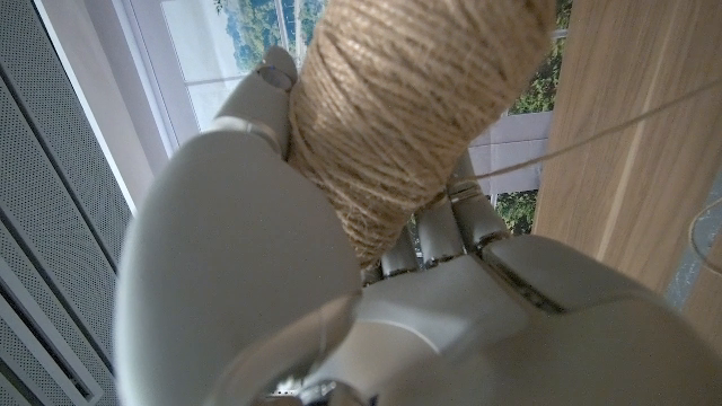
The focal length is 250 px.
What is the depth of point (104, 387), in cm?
100.5
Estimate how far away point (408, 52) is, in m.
0.063
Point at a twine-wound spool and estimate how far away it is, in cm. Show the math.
Position in the image: (407, 107)
Edges: (320, 20), (469, 142)
Apparent size = √((469 − 320)² + (142 − 20)²) = 193 px
Real size ≈ 5.6 cm
Distance = focal length × real size / apparent size = 250 × 5.6 / 193 = 7.3 cm
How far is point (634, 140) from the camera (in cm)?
32.5
